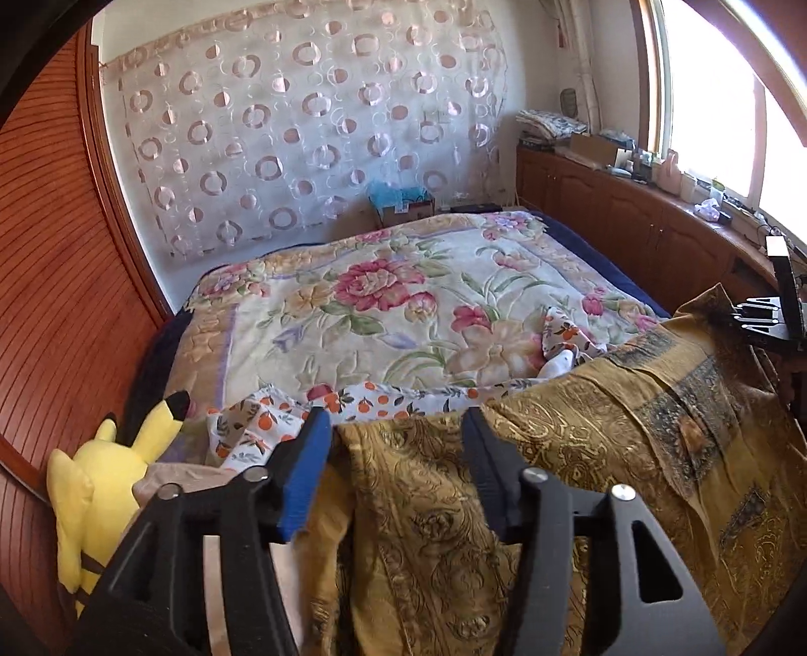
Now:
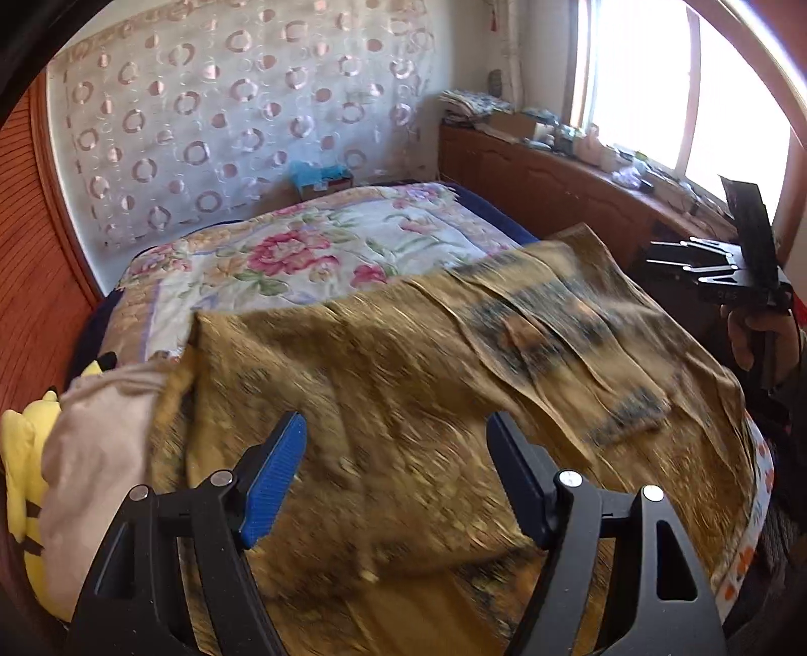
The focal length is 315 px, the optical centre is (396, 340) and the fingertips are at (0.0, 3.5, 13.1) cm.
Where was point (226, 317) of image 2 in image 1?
[375, 429]
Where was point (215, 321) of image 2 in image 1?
[368, 444]
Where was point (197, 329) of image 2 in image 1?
[346, 458]
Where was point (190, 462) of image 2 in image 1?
[355, 618]
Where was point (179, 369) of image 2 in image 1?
[330, 510]
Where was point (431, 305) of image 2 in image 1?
[613, 407]
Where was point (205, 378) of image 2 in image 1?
[367, 525]
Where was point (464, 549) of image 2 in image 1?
out of view
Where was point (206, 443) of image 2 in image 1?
[374, 598]
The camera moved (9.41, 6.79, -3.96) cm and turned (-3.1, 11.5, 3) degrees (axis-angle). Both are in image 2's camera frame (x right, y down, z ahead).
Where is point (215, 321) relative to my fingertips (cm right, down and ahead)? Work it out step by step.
Match in image 1: (368, 444)
Lens distortion: large, but it mostly cancels out here
Corrected for the turn = (368, 444) rotated by (3.1, -11.5, -3) degrees = (309, 432)
Disparity in y = 432 - 321 = 111 px
Pixels from centre = 432 - 340 = 92 px
Depth = (focal length * move down - pixels from centre * move ahead) / disparity = (315 * 6.79 - 92 * (-3.96)) / 111 = (2138.85 - (-364.32)) / 111 = 2503.17 / 111 = 22.6 cm
Right of the camera ≈ -14.8 cm
Down from the camera ≈ -1.6 cm
Offset = (right, down, depth) - fingertips = (-14.8, -1.6, 22.6) - (0.0, 3.5, 13.1) = (-14.8, -5.1, 9.5) cm
If I closed now, would that point be between the fingertips? no
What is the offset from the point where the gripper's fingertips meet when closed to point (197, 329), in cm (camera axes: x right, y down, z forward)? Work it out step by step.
Match in image 1: (346, 458)
Lens distortion: large, but it mostly cancels out here
Corrected for the turn = (346, 458) rotated by (3.1, -11.5, -3) degrees = (286, 449)
Disparity in y = 449 - 329 = 120 px
Pixels from centre = 449 - 340 = 109 px
Depth = (focal length * move down - pixels from centre * move ahead) / disparity = (315 * 6.79 - 109 * (-3.96)) / 120 = (2138.85 - (-431.64)) / 120 = 2570.49 / 120 = 21.4 cm
Right of the camera ≈ -15.8 cm
Down from the camera ≈ -0.9 cm
Offset = (right, down, depth) - fingertips = (-15.8, -0.9, 21.4) - (0.0, 3.5, 13.1) = (-15.8, -4.4, 8.3) cm
If I closed now, would that point be between the fingertips? no
